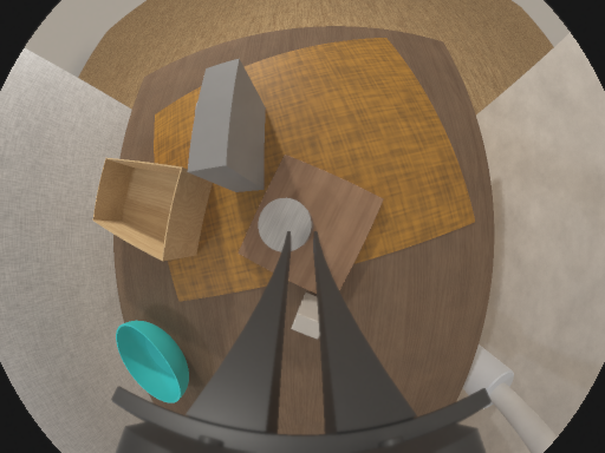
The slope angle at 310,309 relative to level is 90 deg.
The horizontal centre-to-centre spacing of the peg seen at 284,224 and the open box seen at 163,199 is 8.0 inches.
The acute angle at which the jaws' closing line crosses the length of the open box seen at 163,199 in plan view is 14 deg.
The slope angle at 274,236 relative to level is 0 deg.
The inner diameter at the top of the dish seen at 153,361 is 5.4 inches.
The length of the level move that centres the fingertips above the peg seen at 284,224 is 0.9 inches.
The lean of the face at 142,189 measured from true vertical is 90 deg.
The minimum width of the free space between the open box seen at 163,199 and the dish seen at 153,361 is 4.7 inches.
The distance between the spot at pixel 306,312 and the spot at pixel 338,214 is 4.0 inches.
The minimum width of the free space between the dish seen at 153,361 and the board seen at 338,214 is 6.8 inches.
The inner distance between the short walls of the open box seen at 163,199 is 7.0 inches.
